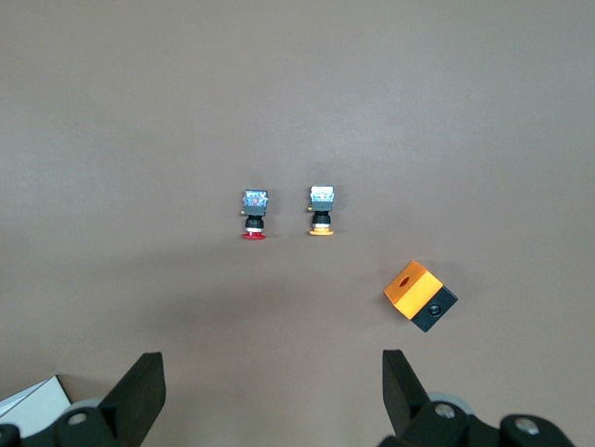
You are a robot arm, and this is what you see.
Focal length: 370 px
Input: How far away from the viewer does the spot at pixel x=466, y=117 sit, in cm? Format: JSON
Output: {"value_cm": 58.2}
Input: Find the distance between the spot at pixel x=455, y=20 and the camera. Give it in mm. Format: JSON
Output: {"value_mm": 563}
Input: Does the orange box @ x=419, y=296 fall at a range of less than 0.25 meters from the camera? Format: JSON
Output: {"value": false}
